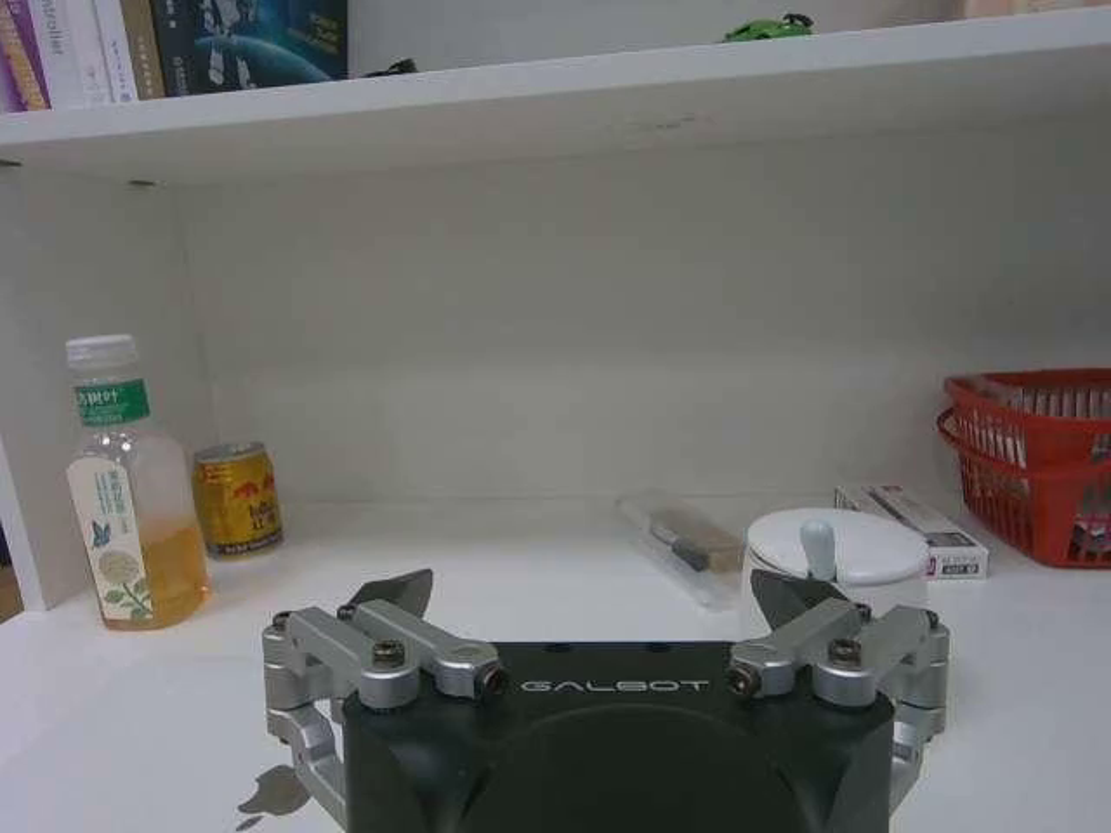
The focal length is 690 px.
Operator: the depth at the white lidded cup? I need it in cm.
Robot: 29.6
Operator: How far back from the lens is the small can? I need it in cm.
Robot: 57.5
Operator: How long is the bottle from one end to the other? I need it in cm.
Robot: 20.2
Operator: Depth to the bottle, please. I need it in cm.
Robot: 44.9
